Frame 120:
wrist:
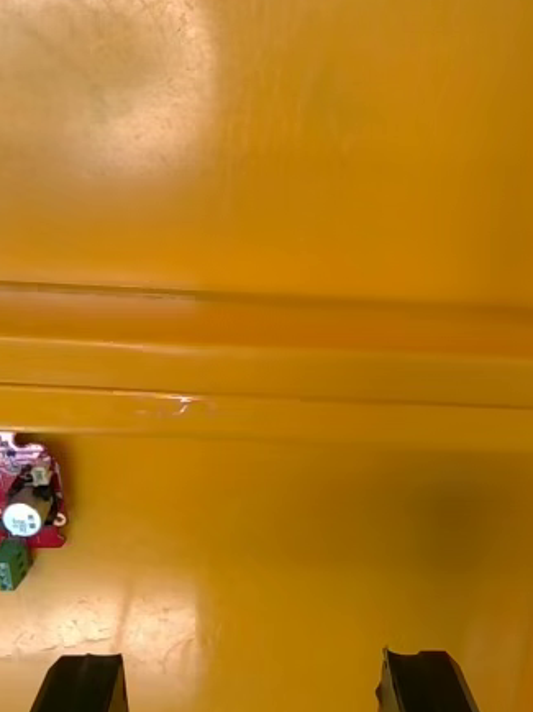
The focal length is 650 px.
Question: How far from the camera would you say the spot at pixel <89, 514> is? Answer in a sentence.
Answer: That's 27.0 cm.

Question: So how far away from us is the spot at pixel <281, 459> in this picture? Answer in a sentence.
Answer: It's 26.5 cm away.

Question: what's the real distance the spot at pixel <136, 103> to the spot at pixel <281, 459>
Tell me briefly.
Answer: Somewhere around 14.7 cm.

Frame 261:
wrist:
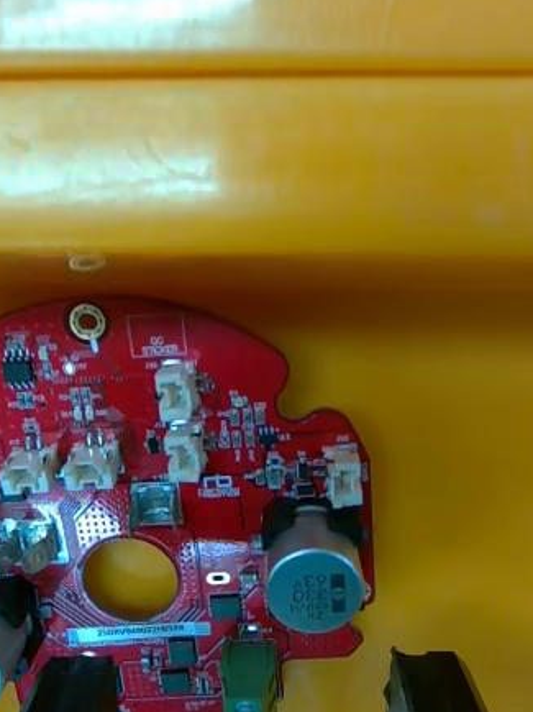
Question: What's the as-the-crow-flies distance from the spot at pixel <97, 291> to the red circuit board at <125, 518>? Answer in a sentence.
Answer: My estimate is 4.1 cm.

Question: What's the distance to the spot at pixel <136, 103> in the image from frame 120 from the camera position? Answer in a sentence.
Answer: It's 23.1 cm away.

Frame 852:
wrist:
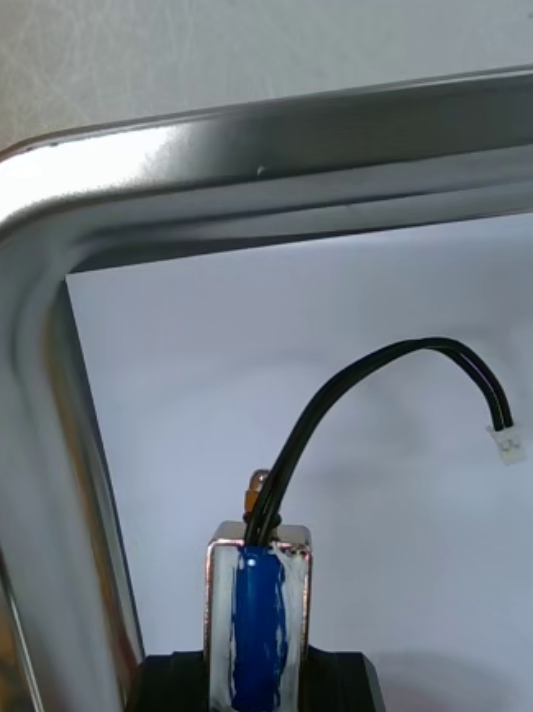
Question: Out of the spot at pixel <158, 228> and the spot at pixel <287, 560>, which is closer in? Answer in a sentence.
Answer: The closer one is the spot at pixel <287, 560>.

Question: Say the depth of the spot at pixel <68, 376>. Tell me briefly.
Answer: 13.6 cm.

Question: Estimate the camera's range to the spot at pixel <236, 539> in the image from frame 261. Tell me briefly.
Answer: Around 11.8 cm.

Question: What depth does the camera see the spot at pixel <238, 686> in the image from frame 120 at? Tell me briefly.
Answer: Looks like 29.4 cm.

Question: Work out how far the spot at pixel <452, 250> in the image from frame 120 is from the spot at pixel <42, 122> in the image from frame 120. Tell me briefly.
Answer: Close to 15.8 cm.

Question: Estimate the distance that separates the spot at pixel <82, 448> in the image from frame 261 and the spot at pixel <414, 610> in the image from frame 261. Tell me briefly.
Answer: Straight line: 7.1 cm.

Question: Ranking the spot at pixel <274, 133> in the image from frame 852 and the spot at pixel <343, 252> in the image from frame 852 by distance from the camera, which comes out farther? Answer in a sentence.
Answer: It would be the spot at pixel <343, 252> in the image from frame 852.

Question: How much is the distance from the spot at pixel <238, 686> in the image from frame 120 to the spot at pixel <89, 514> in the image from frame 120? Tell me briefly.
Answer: Roughly 10.9 cm.

